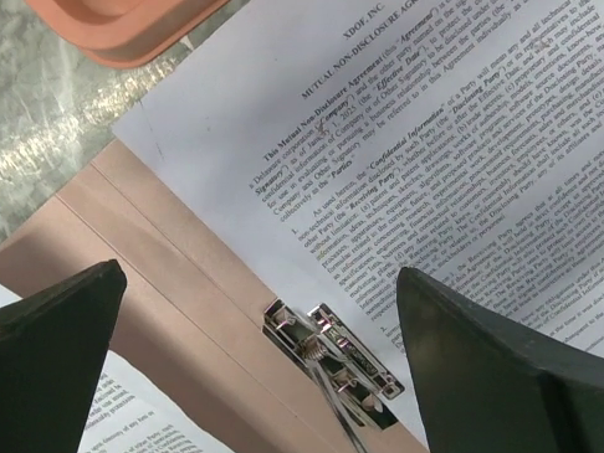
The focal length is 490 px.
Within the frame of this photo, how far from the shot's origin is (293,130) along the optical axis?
207mm

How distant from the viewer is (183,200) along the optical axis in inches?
8.26

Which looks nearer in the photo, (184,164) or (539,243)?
(184,164)

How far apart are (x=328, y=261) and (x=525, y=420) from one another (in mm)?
157

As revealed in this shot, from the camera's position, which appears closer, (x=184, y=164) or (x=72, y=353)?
(x=72, y=353)

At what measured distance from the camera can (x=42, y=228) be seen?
204 mm

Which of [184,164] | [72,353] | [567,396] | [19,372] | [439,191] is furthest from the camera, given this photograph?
[439,191]

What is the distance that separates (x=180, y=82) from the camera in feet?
0.638

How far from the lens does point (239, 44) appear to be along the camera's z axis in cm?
19.3

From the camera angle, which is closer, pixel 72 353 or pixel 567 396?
pixel 567 396

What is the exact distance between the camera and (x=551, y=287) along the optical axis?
25.2cm

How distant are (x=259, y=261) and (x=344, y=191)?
0.050 metres

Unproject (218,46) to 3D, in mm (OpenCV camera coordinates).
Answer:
(-34, -72, 192)

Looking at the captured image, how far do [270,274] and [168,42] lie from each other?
110 millimetres

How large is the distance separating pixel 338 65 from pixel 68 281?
137mm

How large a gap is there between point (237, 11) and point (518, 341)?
159 millimetres

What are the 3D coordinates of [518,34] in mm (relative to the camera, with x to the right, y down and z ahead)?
(92, -82, 209)

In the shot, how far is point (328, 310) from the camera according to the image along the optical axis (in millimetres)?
237

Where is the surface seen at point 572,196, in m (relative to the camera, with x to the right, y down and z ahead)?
(0.129, -0.014, 0.238)

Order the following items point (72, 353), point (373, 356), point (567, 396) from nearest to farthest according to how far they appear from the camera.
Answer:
1. point (567, 396)
2. point (72, 353)
3. point (373, 356)

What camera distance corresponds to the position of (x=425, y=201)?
22.7 cm

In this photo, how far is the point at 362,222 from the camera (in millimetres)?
227
